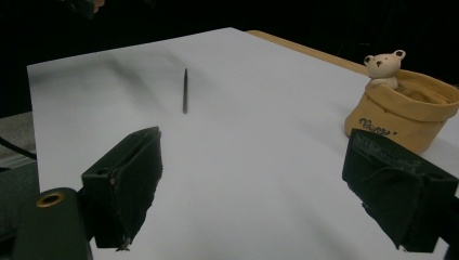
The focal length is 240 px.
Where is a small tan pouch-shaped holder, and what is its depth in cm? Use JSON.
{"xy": [405, 113], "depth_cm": 21.7}
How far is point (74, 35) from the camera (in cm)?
106.1
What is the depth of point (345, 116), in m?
0.326
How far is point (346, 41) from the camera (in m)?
1.471
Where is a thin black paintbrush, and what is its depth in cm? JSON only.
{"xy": [185, 78], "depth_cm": 41.4}
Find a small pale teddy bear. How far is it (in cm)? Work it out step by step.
Position in the image: (383, 64)
Edge pixels: (384, 55), (390, 87)
Apparent span = sqrt((390 - 384)^2 + (87 - 55)^2) = 33 px
Actual span ≈ 3.1 cm
Depth = focal length * actual span / apparent span = 240 * 3.1 / 33 = 22.5 cm
